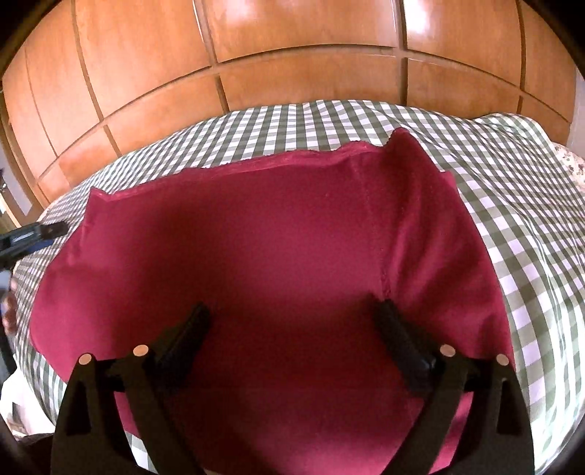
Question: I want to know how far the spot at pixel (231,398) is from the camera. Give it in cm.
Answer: ~8.1 centimeters

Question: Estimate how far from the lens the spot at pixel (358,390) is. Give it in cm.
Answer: ~8.0 centimeters

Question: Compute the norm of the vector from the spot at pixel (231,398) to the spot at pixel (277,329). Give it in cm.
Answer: ~4.1 centimeters

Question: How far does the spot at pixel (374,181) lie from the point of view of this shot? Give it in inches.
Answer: ~6.2 inches

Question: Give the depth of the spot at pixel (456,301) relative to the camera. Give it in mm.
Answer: ~90 millimeters

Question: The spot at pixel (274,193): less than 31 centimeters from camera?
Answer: yep

